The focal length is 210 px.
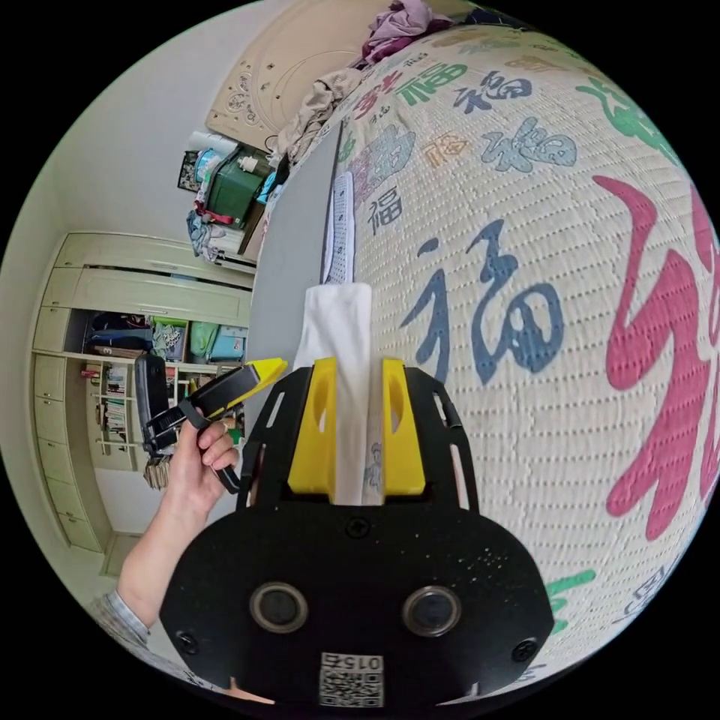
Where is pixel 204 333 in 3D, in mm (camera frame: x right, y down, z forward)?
(-1816, -384, 2054)

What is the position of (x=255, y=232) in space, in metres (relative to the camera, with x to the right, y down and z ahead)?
(-0.718, -0.908, 1.173)

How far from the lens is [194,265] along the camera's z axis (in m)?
1.881

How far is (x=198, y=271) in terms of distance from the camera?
1923 millimetres

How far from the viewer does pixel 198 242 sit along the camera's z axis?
1.294 m

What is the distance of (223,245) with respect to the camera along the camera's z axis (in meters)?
1.383

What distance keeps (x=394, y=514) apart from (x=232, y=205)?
1907mm

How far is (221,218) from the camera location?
3.923 feet

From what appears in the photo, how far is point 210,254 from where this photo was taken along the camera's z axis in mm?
1396

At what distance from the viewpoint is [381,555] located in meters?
0.039

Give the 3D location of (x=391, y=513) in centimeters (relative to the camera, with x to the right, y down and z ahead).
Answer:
(0.8, 3.9, 4.8)

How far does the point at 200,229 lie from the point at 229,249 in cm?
31.5

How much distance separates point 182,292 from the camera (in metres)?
1.832

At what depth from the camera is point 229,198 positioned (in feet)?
3.474
